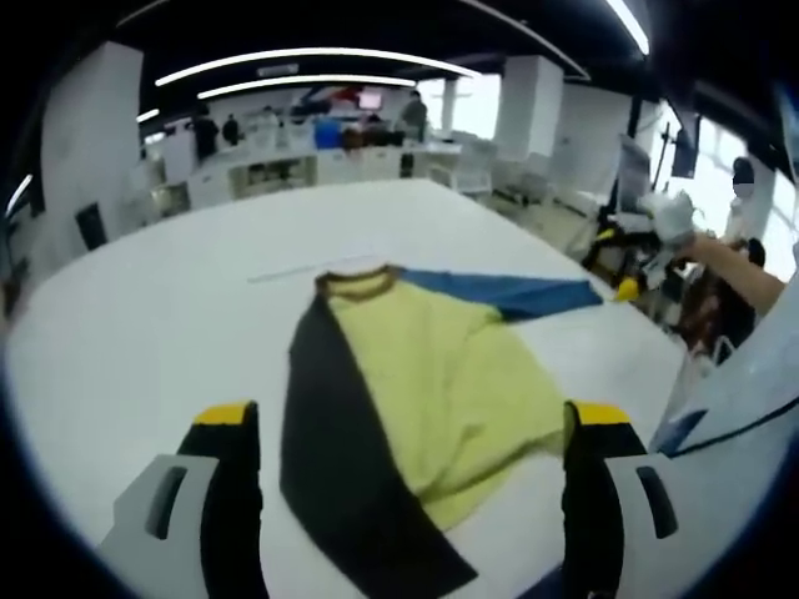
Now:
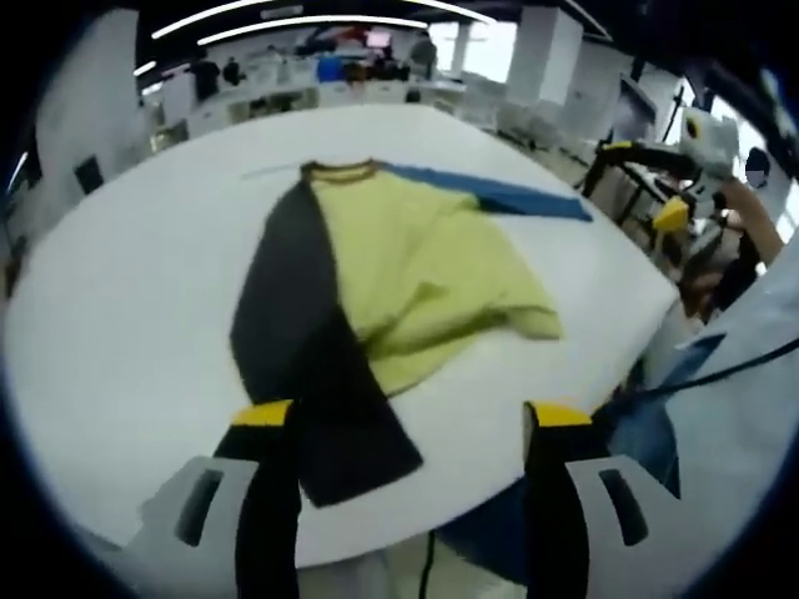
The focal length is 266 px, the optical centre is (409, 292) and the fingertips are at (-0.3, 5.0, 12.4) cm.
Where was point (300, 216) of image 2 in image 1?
[325, 348]
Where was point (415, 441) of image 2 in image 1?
[469, 560]
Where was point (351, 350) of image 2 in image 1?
[406, 501]
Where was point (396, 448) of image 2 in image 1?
[451, 568]
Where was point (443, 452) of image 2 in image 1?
[496, 564]
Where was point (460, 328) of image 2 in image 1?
[503, 462]
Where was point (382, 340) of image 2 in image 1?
[435, 488]
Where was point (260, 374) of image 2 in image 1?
[319, 521]
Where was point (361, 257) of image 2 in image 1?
[397, 396]
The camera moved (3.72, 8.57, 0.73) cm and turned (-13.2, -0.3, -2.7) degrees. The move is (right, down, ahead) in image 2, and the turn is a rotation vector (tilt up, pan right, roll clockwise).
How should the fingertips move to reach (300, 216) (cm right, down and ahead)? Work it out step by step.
Match in image 1: (325, 348)
Lens distortion: too large to triangulate
Depth by eye ≈ 29.5 cm
Right of the camera ≈ -13.3 cm
Down from the camera ≈ -9.2 cm
From the fingertips = (right, down, depth) - fingertips = (-13.3, -9.2, 29.5) - (-0.3, 5.0, 12.4) = (-13.0, -14.2, 17.1) cm
If I closed now, would that point be between the fingertips? no
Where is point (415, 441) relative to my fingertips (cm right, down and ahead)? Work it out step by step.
Match in image 1: (469, 560)
Lens distortion: too large to triangulate
Depth by eye ≈ 17.4 cm
Right of the camera ≈ 0.5 cm
Down from the camera ≈ 11.0 cm
From the fingertips = (right, down, depth) - fingertips = (0.5, 11.0, 17.4) - (-0.3, 5.0, 12.4) = (0.8, 6.0, 5.0) cm
If I closed now, would that point be between the fingertips? no
